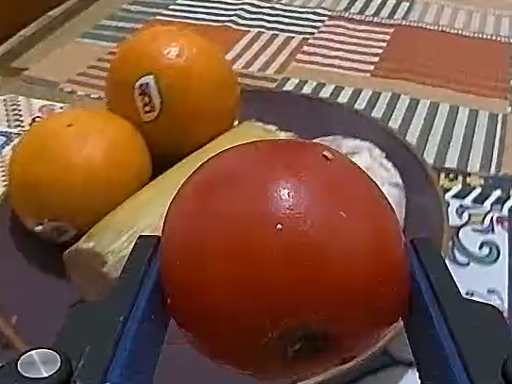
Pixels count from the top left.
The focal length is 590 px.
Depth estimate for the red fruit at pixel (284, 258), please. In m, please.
0.098 m

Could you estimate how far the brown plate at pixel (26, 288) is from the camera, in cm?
21.1 cm

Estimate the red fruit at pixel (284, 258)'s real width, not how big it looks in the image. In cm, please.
4.6 cm

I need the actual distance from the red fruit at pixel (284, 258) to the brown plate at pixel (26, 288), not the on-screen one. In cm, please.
15.9 cm

